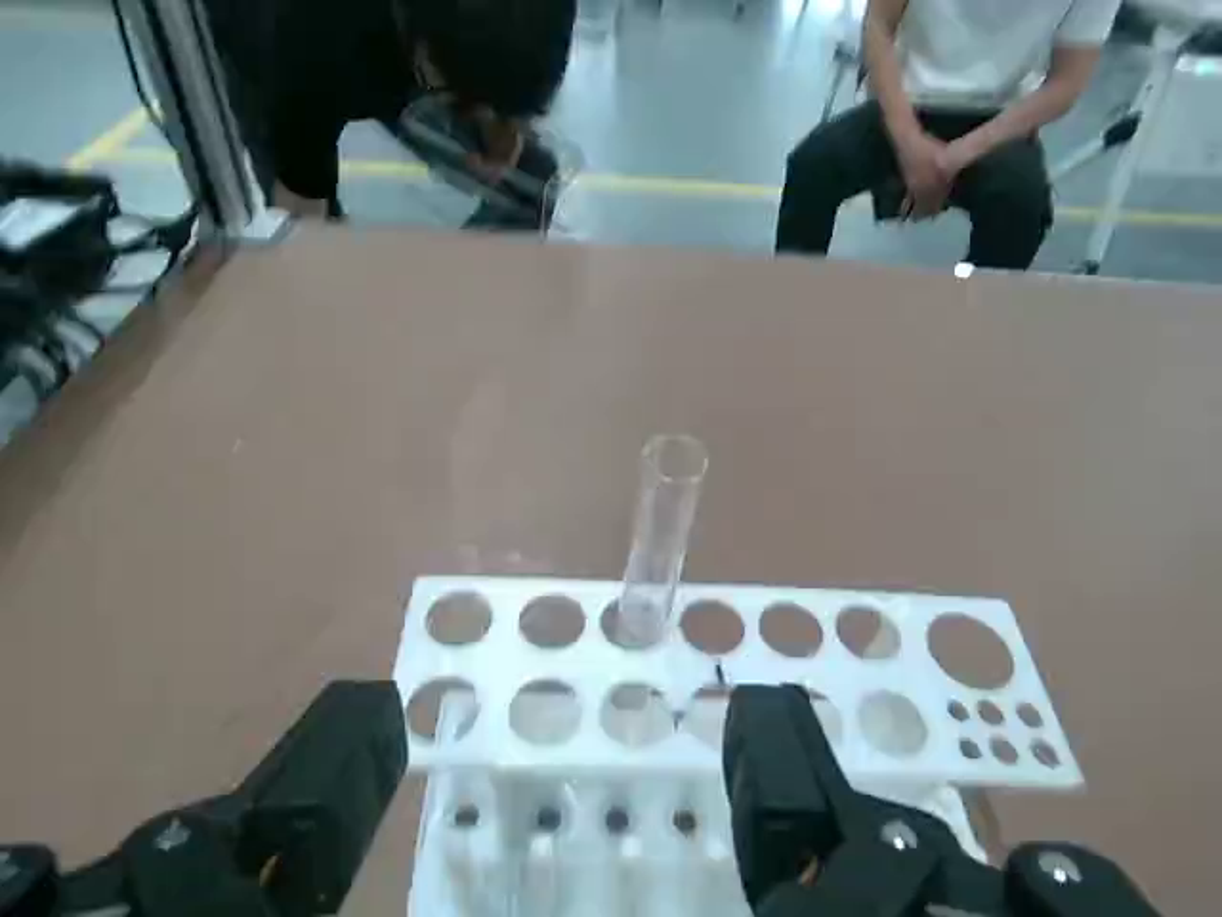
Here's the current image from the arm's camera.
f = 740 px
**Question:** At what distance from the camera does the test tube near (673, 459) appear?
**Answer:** 20.6cm

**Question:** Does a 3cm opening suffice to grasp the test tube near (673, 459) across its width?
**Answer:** yes

